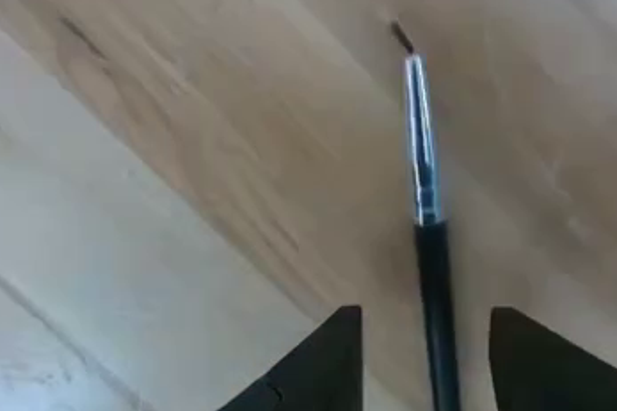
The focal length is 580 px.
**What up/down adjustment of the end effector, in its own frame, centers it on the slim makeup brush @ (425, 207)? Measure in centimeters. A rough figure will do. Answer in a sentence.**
The TCP, moving up or down in the gripper's own frame to center on the slim makeup brush @ (425, 207), needs to go 2 cm up.

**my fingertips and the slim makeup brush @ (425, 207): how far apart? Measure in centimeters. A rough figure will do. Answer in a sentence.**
Measured from the fingertips, the slim makeup brush @ (425, 207) is 2 cm away.

